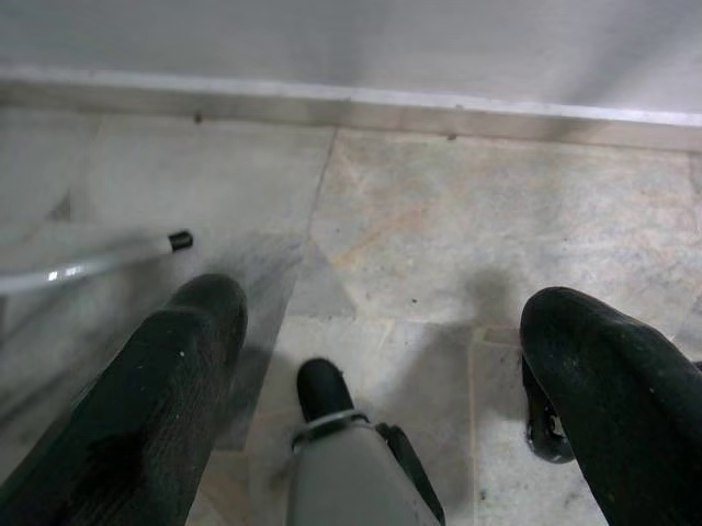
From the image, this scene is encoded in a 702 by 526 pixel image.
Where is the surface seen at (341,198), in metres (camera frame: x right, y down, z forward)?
(-0.022, -0.100, 0.678)

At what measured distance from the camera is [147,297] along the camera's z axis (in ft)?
2.134

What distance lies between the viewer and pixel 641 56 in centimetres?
49.9

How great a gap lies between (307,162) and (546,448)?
518 millimetres

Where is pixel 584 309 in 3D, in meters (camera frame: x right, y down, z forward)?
(0.044, 0.009, 0.085)

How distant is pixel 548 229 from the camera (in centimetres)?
68.2

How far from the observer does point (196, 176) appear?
2.211ft

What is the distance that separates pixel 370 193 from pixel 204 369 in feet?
2.038

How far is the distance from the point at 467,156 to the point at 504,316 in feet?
0.825

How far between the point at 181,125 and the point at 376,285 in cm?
38.8

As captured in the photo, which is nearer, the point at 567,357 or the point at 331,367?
the point at 567,357

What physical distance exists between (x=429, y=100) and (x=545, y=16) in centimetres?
19.1

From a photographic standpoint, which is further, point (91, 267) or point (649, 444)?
point (91, 267)

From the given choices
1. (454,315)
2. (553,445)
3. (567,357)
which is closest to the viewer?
(567,357)

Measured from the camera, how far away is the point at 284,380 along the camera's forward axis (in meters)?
0.642

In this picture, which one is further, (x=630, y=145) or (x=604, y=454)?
(x=630, y=145)

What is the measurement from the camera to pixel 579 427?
0.259 feet

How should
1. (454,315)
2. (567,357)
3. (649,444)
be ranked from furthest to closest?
1. (454,315)
2. (567,357)
3. (649,444)

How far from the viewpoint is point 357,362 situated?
0.649 metres

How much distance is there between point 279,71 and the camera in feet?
1.902

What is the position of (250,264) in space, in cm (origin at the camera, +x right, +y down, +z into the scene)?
(-15.6, 0.0, 66.2)

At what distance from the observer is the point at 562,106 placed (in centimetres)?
61.6

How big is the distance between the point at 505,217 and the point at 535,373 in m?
0.623
